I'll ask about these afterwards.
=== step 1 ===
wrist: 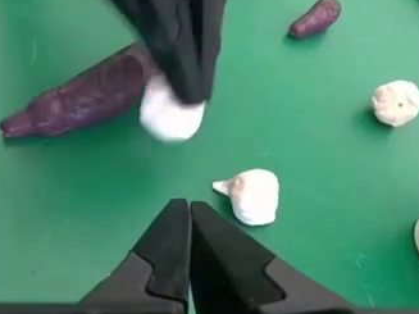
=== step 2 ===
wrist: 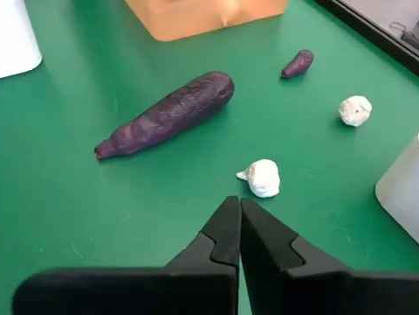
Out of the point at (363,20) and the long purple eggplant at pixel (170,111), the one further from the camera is the point at (363,20).
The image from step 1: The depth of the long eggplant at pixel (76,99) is 24.5 cm.
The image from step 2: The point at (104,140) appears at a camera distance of 27.5 cm.
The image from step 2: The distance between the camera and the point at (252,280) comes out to 8.2 cm.
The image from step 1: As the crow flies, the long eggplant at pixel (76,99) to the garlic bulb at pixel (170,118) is 7.0 cm.
